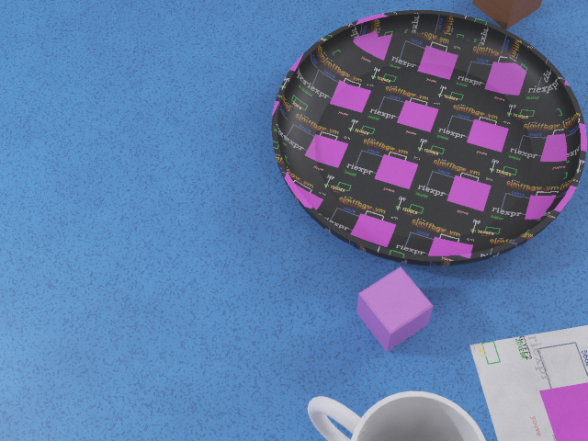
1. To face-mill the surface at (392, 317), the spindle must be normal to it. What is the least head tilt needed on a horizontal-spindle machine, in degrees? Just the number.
90
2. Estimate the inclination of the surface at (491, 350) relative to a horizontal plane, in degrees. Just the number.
0
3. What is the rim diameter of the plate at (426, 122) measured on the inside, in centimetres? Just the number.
24
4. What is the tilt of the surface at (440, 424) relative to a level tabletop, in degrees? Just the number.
90
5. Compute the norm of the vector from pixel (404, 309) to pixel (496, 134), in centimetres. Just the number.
20
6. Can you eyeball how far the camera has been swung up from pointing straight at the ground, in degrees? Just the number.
30
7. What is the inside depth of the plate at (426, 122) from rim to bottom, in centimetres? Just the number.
3
